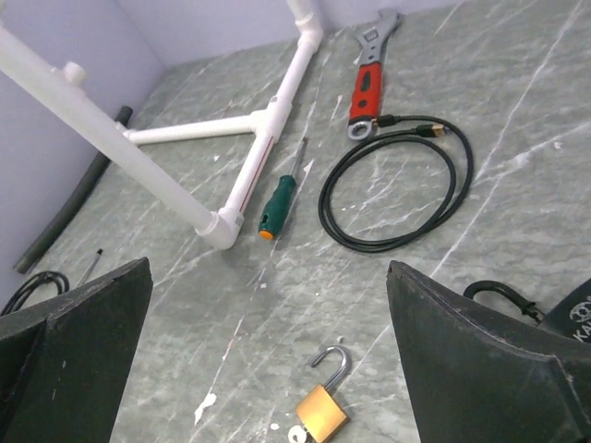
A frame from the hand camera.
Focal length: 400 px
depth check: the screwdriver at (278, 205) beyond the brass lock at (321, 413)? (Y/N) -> Y
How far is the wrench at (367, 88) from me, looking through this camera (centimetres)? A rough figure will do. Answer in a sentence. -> The estimated depth of the wrench at (367, 88) from the camera is 52 centimetres.
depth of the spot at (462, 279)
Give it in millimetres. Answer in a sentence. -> The camera is separated from the spot at (462, 279) by 345 millimetres.
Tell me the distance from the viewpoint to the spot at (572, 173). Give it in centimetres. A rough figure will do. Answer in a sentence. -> The camera is separated from the spot at (572, 173) by 35 centimetres.
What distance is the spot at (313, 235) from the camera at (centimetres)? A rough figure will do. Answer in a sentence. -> The z-distance from the camera to the spot at (313, 235) is 44 centimetres.
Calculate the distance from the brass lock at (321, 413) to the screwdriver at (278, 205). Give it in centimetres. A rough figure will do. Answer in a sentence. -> The real-world distance between the brass lock at (321, 413) and the screwdriver at (278, 205) is approximately 23 centimetres.
